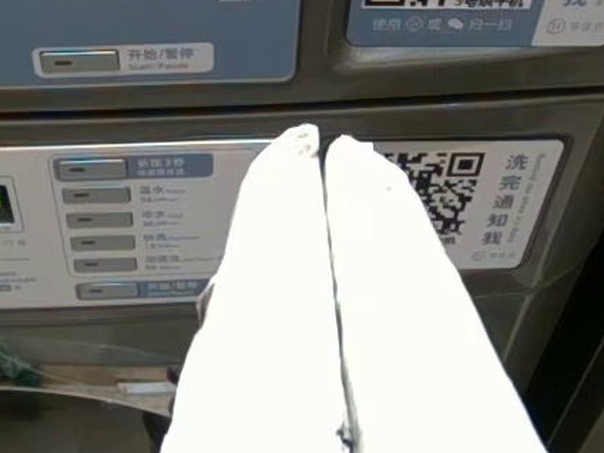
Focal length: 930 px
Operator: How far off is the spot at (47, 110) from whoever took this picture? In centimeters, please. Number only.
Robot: 34.4
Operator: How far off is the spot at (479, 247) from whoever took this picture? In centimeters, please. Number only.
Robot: 45.0
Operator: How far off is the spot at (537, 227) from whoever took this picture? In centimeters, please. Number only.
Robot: 44.4
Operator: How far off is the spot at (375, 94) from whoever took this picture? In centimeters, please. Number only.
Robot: 36.6
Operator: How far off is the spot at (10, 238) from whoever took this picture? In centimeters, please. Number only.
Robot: 39.7
